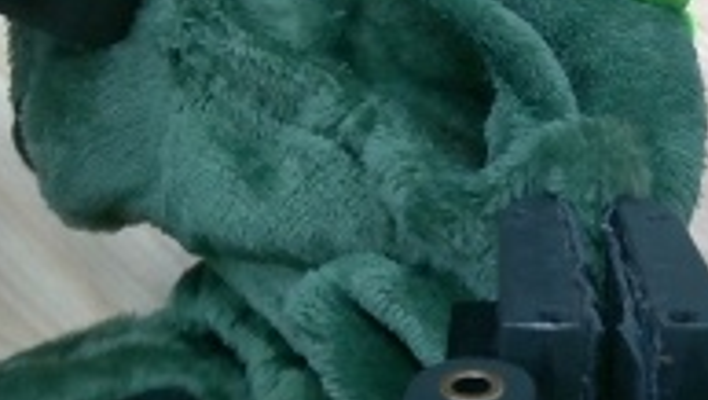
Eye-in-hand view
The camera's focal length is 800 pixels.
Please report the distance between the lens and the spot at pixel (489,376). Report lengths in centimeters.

7.1

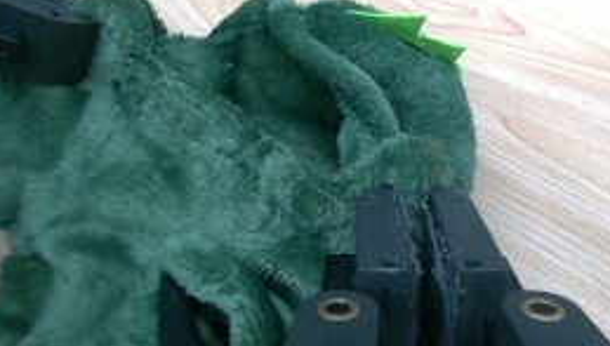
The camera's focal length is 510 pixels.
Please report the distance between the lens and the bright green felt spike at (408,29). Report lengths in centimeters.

15.3

